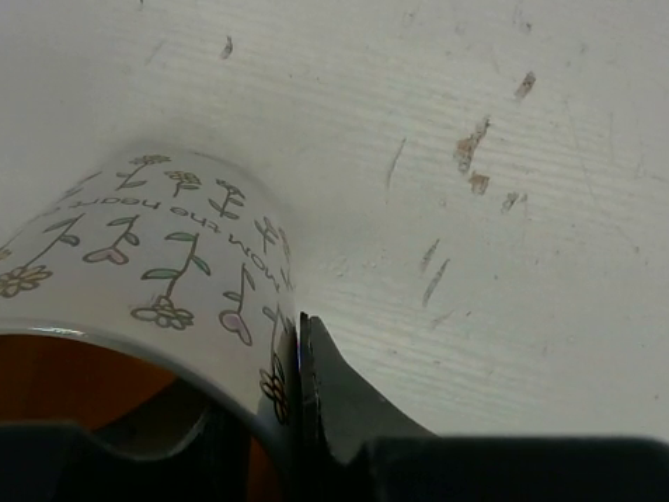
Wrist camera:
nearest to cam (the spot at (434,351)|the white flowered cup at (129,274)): The white flowered cup at (129,274).
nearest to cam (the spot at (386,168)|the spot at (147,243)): The spot at (147,243).
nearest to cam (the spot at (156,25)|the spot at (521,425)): The spot at (156,25).
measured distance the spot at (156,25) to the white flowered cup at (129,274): 5 inches.
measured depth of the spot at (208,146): 8 inches.
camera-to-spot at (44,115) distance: 8 inches.
